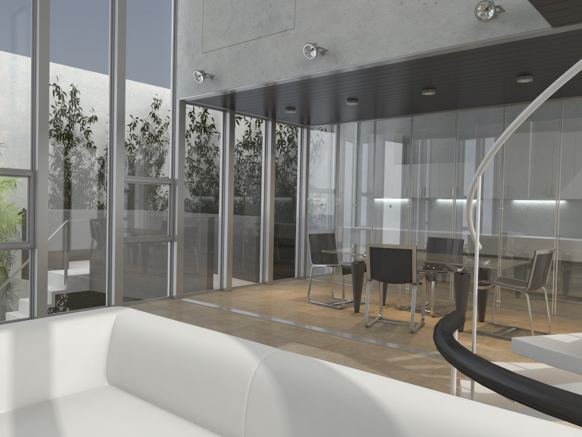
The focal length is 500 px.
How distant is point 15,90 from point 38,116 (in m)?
0.33

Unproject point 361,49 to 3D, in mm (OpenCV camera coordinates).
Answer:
(686, -1640, 4890)

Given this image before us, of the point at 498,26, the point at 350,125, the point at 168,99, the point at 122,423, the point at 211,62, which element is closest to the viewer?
the point at 122,423

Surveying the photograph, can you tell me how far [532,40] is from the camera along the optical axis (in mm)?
4096

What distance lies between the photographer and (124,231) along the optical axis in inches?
249

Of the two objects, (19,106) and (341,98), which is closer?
(19,106)

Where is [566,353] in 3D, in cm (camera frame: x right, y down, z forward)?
(100, 49, 183)

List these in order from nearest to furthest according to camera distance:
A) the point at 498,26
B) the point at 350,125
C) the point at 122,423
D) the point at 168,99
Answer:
the point at 122,423 < the point at 498,26 < the point at 168,99 < the point at 350,125

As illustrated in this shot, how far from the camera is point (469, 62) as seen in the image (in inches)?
188

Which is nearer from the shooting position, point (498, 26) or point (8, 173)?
point (498, 26)

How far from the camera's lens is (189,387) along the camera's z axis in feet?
7.14

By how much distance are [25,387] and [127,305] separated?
4.13 meters

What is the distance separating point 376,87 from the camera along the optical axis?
5.87 metres

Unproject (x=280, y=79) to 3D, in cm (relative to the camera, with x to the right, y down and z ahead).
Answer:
(-12, -153, 557)

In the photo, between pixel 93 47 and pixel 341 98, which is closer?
pixel 93 47

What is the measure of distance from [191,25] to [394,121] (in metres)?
3.28

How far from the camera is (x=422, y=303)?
579cm

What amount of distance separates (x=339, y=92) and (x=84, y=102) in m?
3.00

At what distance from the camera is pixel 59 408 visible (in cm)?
224

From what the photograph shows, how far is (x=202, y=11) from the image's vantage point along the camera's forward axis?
643 cm

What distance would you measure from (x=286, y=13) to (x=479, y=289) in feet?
12.0

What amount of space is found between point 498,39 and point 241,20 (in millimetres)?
3094

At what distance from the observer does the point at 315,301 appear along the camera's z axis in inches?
272
